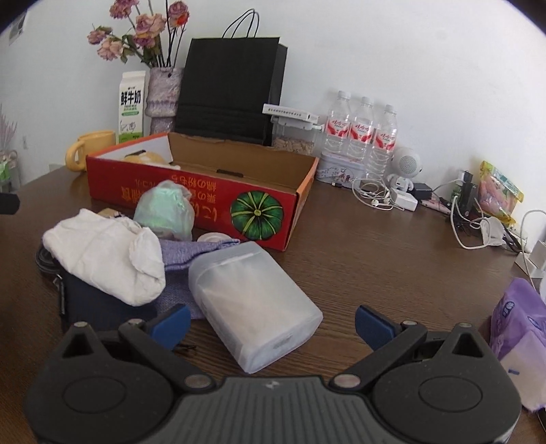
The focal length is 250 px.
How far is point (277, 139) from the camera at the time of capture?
0.554 meters

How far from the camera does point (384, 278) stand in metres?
0.275

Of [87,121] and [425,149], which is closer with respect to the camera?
[425,149]

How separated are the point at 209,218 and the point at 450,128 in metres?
0.676

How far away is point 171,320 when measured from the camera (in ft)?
0.340

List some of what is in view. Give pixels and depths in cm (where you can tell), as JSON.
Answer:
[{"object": "pale green bag", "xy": [164, 212], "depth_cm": 21.4}, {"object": "white cloth", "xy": [102, 256], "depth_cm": 14.9}, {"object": "purple cloth", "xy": [191, 253], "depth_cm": 19.7}, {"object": "red cardboard box", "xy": [191, 198]}, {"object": "frosted plastic case", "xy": [256, 301]}, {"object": "small speaker", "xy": [406, 169], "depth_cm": 55.6}]

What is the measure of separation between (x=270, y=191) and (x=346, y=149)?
0.429m

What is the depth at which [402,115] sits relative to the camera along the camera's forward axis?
545 millimetres

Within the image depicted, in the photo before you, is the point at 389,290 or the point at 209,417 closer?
the point at 209,417

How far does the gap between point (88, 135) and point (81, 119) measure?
1.902ft

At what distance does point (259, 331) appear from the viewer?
0.139 m

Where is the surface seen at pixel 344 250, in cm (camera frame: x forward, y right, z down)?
(31.6, 9.1, 0.5)

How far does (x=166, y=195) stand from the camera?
0.711 feet

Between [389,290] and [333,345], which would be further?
[389,290]

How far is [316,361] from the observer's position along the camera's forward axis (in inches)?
6.79

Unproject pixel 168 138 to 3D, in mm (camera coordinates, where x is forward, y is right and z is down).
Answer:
(478, -225, -232)

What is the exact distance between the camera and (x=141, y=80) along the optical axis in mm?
510

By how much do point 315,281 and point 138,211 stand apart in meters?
0.186
